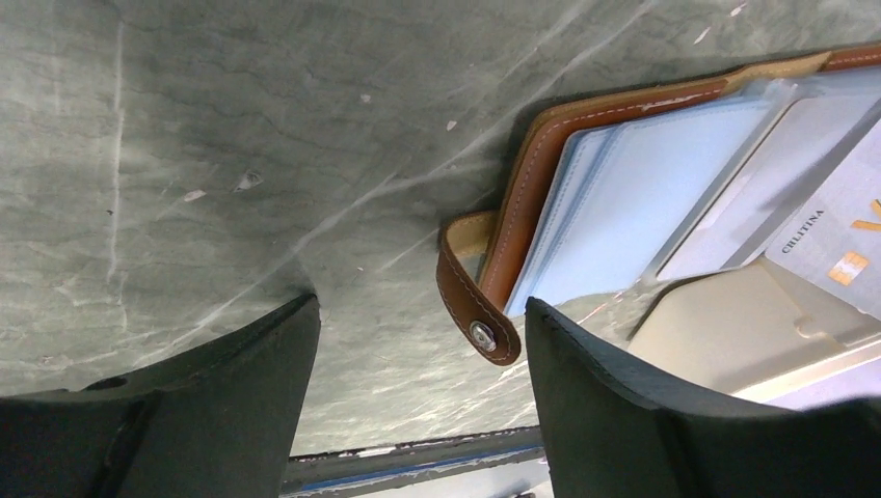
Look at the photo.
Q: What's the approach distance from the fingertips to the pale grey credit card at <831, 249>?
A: 3.0 centimeters
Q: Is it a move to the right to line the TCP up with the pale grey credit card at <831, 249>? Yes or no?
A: Yes
